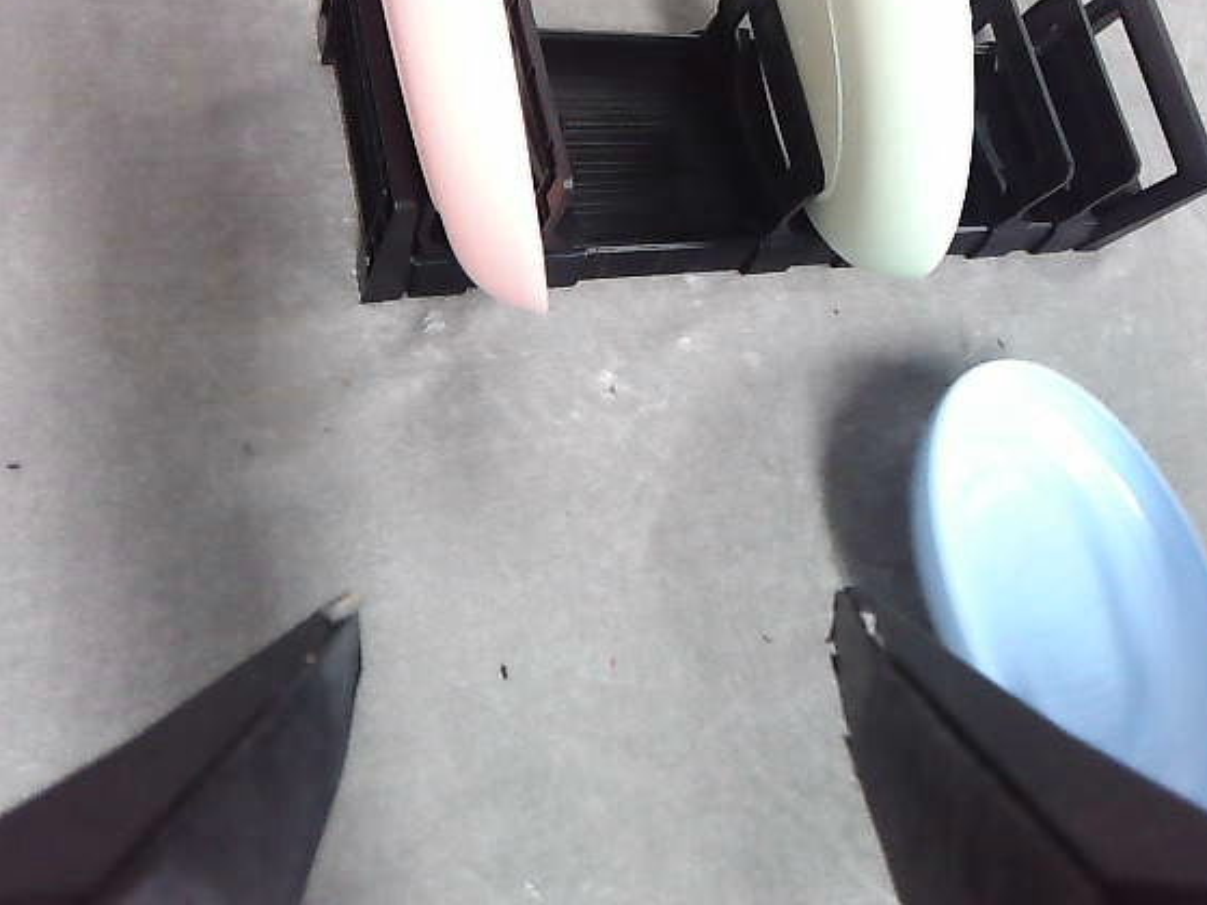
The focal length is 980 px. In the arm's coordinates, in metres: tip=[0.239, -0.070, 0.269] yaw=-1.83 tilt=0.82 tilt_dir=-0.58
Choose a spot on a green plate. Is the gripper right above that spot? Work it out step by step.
Green plate: pixel (875, 63)
Spot straight below the gripper: (377, 747)
Gap right in the picture: about 0.119 m
Gap up in the picture: about 0.194 m
Picture right, in the arm's axes = (cos(yaw), sin(yaw)) = (cos(-1.83), sin(-1.83)) = (-0.256, -0.967)
Picture up, in the arm's axes = (-sin(yaw), cos(yaw)) = (0.967, -0.256)
Move = gap right * picture right + gap up * picture up = 0.119 * (-0.256, -0.967) + 0.194 * (0.967, -0.256) = (0.157, -0.165) m
Goal = tip + move = (0.239, -0.070) + (0.157, -0.165) = (0.396, -0.235) m
Distance to move = sqrt(0.157^2 + (-0.165)^2) = 0.228 m
Lined up (within 0.02 m)? 0.228 >= 0.02, so no
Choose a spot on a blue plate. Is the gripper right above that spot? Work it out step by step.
Blue plate: pixel (1069, 584)
Spot straight below the gripper: (377, 747)
Gap right in the picture: about 0.314 m
Gap up in the picture: about 0.076 m
Picture right, in the arm's axes = (cos(yaw), sin(yaw)) = (cos(-1.83), sin(-1.83)) = (-0.256, -0.967)
Picture up, in the arm's axes = (-sin(yaw), cos(yaw)) = (0.967, -0.256)
Move = gap right * picture right + gap up * picture up = 0.314 * (-0.256, -0.967) + 0.076 * (0.967, -0.256) = (-0.007, -0.323) m
Goal = tip + move = (0.239, -0.070) + (-0.007, -0.323) = (0.232, -0.393) m
Distance to move = sqrt((-0.007)^2 + (-0.323)^2) = 0.323 m
Lined up (within 0.02 m)? 0.323 >= 0.02, so no
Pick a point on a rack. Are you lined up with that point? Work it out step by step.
Rack: pixel (648, 152)
Spot straight below the gripper: (377, 747)
Gap right in the picture: about 0.098 m
Gap up in the picture: about 0.255 m
Picture right, in the arm's axes = (cos(yaw), sin(yaw)) = (cos(-1.83), sin(-1.83)) = (-0.256, -0.967)
Picture up, in the arm's axes = (-sin(yaw), cos(yaw)) = (0.967, -0.256)
Move = gap right * picture right + gap up * picture up = 0.098 * (-0.256, -0.967) + 0.255 * (0.967, -0.256) = (0.221, -0.160) m
Goal = tip + move = (0.239, -0.070) + (0.221, -0.160) = (0.460, -0.230) m
Distance to move = sqrt(0.221^2 + (-0.160)^2) = 0.273 m
Lined up (within 0.02 m)? 0.273 >= 0.02, so no
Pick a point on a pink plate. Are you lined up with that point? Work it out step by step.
Pink plate: pixel (456, 63)
Spot straight below the gripper: (377, 747)
Gap right in the picture: about -0.013 m (measured parallel to the ground, though from here the point appears right of the landing spot)
Gap up in the picture: about 0.150 m
Picture right, in the arm's axes = (cos(yaw), sin(yaw)) = (cos(-1.83), sin(-1.83)) = (-0.256, -0.967)
Picture up, in the arm's axes = (-sin(yaw), cos(yaw)) = (0.967, -0.256)
Move = gap right * picture right + gap up * picture up = -0.013 * (-0.256, -0.967) + 0.150 * (0.967, -0.256) = (0.148, -0.026) m
Goal = tip + move = (0.239, -0.070) + (0.148, -0.026) = (0.387, -0.096) m
Distance to move = sqrt(0.148^2 + (-0.026)^2) = 0.150 m
Lined up (within 0.02 m)? 0.150 >= 0.02, so no
